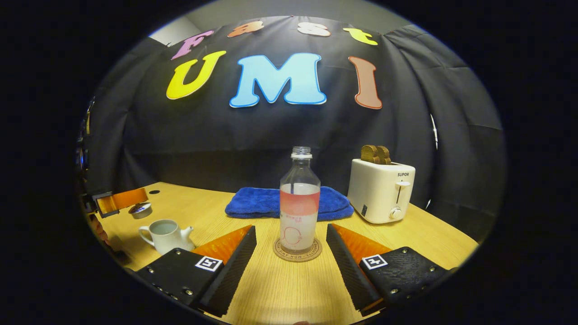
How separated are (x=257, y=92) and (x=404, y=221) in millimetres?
667

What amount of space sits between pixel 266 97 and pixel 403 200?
0.549 metres

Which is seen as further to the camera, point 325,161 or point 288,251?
point 325,161

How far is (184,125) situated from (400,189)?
2.525 ft

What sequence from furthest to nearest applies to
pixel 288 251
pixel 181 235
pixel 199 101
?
pixel 199 101 > pixel 288 251 > pixel 181 235

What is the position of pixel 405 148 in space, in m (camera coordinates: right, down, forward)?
(0.529, -0.093, 0.495)

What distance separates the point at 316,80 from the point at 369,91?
0.775ft

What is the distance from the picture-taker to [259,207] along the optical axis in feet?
1.106

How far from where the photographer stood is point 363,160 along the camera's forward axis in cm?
37.5

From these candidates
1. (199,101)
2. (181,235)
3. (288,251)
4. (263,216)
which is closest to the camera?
(181,235)

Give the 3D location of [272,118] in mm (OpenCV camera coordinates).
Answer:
(-61, -187, 468)

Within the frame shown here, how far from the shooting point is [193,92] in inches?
16.73

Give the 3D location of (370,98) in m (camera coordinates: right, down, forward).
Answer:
(0.337, -0.324, 0.469)

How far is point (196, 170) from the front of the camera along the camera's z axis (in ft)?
1.669

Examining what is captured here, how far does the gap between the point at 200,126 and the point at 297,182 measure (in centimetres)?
50.1

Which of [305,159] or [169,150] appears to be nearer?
[305,159]

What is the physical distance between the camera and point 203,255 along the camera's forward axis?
72 millimetres

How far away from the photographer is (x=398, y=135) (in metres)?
0.490

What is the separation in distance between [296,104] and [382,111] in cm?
37.3

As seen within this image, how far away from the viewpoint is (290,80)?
0.450 metres

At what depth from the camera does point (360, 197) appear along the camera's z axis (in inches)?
13.82

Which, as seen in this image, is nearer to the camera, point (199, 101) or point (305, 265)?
point (305, 265)

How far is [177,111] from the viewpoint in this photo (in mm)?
446
